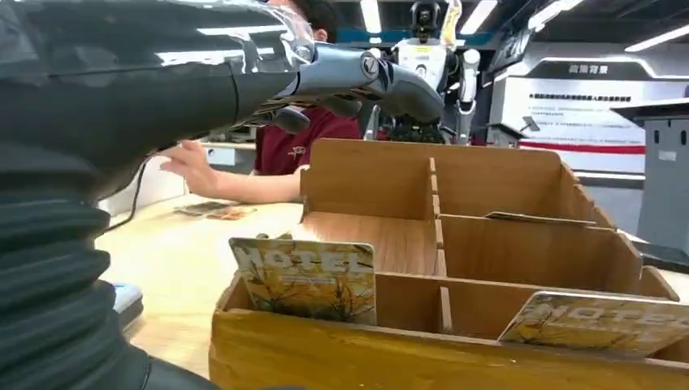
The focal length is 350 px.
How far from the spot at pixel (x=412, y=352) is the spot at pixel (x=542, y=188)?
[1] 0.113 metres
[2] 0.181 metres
[2]

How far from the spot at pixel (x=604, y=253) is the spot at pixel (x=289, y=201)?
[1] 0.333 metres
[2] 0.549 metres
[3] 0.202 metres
[2]

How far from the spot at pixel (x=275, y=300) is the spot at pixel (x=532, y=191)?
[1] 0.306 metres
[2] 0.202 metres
[2]

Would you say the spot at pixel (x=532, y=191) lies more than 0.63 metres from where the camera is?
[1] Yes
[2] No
[2]

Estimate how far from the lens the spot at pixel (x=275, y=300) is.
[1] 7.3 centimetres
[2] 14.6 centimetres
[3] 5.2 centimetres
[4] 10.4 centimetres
[2]

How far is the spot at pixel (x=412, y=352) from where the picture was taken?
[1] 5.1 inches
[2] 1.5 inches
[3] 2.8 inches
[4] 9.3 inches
[1]

